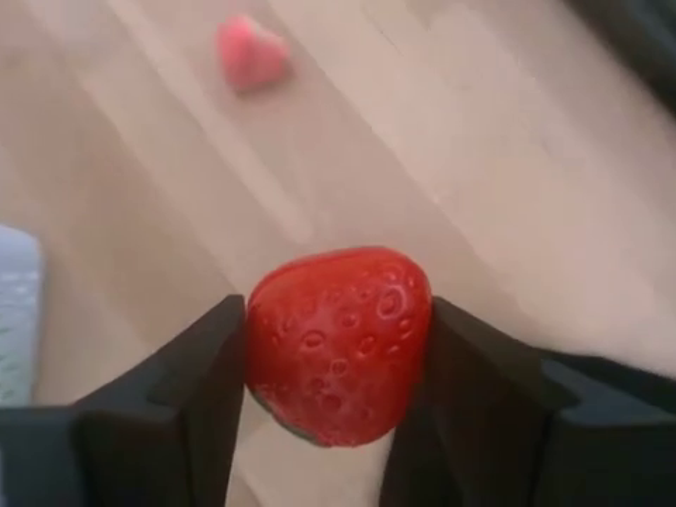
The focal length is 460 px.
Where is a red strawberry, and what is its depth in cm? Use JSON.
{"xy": [338, 318], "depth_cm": 9.5}
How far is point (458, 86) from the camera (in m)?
0.20
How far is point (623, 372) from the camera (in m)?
0.18
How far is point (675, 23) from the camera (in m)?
0.18
